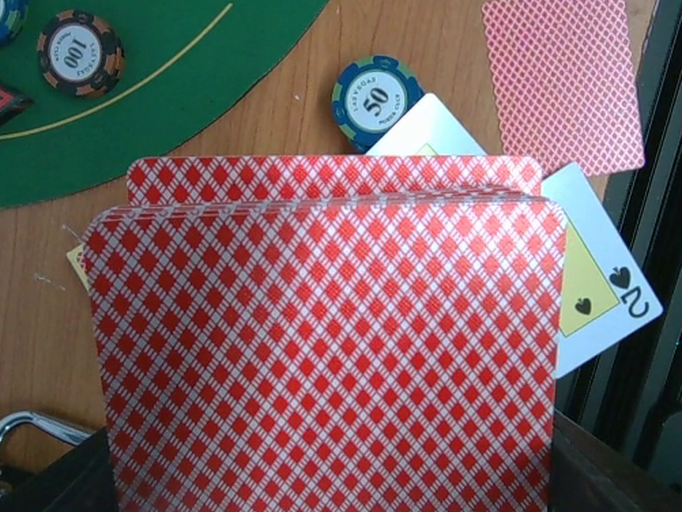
Operator: Would it be wrong to call the red-backed card near x=560, y=49 the smaller one compared with the chip near x=376, y=90?
[A] no [B] yes
Robot: [B] yes
Operator: If each were laid down on its own shelf, which would need the shorter shelf, the chip near x=376, y=90 or the red-backed card near x=560, y=49?
[A] the red-backed card [B] the chip
Robot: [B] the chip
Operator: Tapping the chip near x=376, y=90 on its right side as the camera sees it: will that move the chip near x=376, y=90 away from the red-backed card near x=560, y=49?
[A] no [B] yes
Robot: [B] yes
Operator: Sweeping your eyes left to right across the picture, which one do you see second, the red-backed card near x=560, y=49 or the chip near x=376, y=90?
[A] the red-backed card [B] the chip
Robot: [A] the red-backed card
